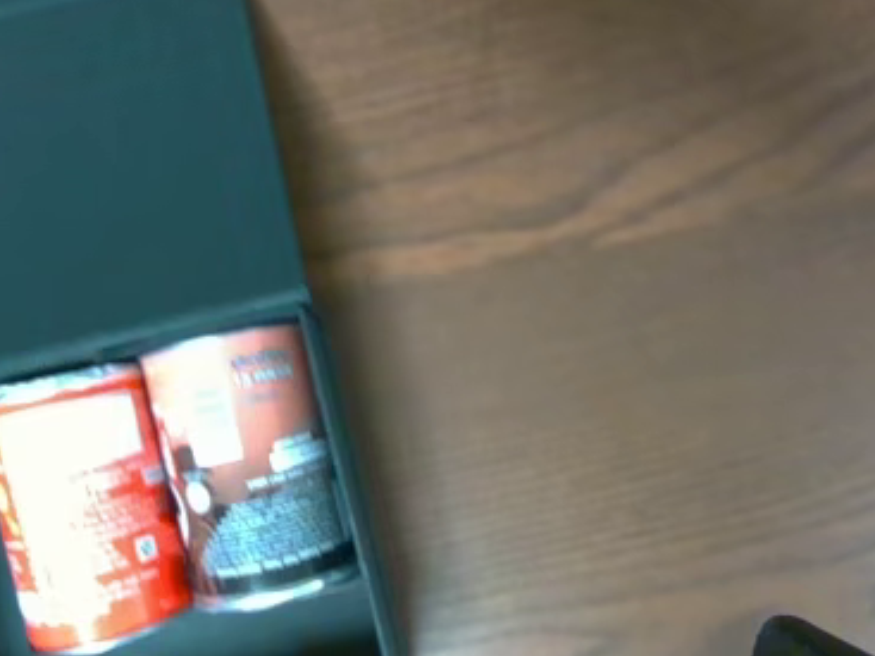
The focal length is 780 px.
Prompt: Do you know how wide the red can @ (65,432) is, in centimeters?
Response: About 6.2 cm across.

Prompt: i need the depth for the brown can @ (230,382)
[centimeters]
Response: 28.1 cm.

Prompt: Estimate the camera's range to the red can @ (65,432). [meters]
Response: 0.284 m or so.

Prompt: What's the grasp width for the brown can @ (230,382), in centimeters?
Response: Approximately 6.0 cm.

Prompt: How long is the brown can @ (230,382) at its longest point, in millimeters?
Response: It's about 99 mm long.

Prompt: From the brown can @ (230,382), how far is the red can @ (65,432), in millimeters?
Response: The distance is about 64 mm.

